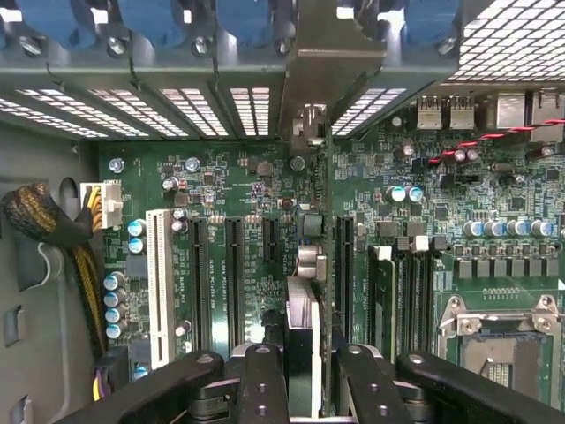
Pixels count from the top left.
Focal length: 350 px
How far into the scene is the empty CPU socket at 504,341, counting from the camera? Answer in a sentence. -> The empty CPU socket at 504,341 sits about 20.4 cm away.
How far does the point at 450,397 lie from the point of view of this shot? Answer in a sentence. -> The camera is 9.3 cm from the point at 450,397.
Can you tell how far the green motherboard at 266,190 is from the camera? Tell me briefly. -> Depth: 19.5 cm.
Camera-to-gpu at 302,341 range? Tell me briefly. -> Close to 12.2 cm.
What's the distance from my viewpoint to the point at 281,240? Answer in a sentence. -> The point at 281,240 sits about 19.7 cm away.
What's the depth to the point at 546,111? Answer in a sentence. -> The depth is 17.0 cm.
